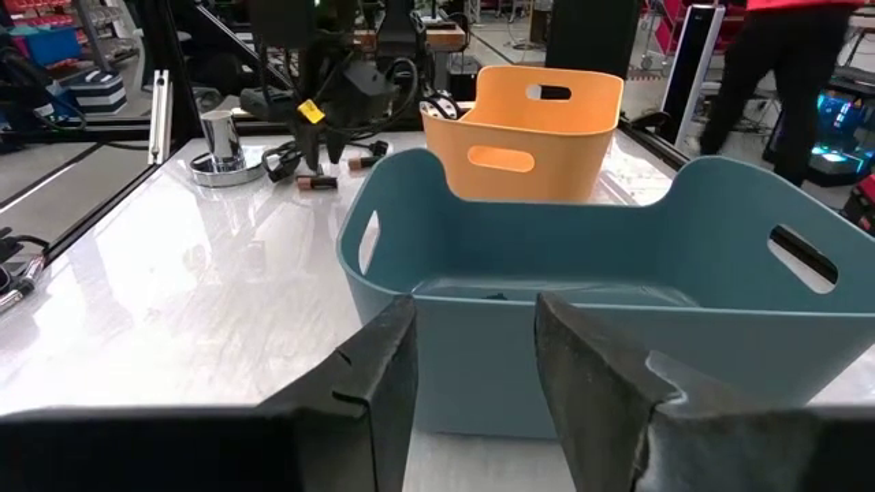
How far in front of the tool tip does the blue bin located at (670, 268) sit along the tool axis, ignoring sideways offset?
About 23.1 cm.
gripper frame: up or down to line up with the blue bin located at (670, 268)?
Down.
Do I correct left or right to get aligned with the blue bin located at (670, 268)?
Right.
